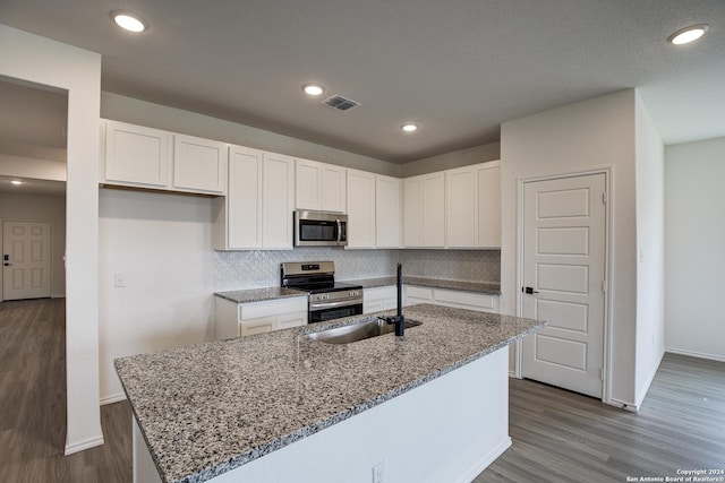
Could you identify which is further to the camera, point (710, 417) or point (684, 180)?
point (684, 180)

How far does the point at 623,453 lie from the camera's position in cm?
230

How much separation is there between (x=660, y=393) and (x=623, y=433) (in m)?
1.13

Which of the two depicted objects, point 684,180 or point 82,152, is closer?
point 82,152

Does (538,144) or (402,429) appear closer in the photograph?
(402,429)

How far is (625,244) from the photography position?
9.56 feet

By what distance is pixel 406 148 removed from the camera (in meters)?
4.73

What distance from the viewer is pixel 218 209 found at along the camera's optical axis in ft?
11.5

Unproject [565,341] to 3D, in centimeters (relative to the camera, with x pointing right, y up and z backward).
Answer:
(192, -94, -327)

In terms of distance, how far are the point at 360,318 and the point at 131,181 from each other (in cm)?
218

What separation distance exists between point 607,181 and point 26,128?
5967 mm

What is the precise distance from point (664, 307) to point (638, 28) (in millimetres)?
3972

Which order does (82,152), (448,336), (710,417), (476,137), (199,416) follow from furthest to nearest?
(476,137)
(710,417)
(82,152)
(448,336)
(199,416)

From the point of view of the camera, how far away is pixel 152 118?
3.24 meters

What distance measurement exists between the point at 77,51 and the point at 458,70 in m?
2.64

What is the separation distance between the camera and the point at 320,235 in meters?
4.02

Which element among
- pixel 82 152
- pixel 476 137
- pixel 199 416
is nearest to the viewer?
pixel 199 416

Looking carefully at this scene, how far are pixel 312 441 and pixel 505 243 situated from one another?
10.0ft

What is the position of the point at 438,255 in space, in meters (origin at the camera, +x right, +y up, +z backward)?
(1.09, -0.19, -4.94)

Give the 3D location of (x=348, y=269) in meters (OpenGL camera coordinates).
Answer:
(-0.20, -0.39, -4.80)

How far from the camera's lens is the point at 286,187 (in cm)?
377

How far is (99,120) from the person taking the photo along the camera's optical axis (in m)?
2.42

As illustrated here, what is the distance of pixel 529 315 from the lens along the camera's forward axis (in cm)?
347
